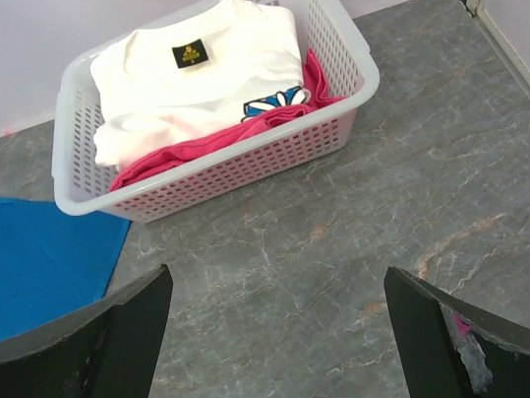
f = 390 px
Question for the scene: gripper goes 170 millimetres ahead in its facing direction — is the cloth located at [160, 100] still beyond it?

yes

Which direction and how far sideways to align the fingertips with the cloth located at [160, 100]? A rough figure will do.

left by 142 millimetres

how far till the fingertips are even with the basket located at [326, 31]
A rough figure will do.

approximately 378 millimetres

what sideways move puts the gripper in line with the basket? A rough figure will do.

right by 56 millimetres

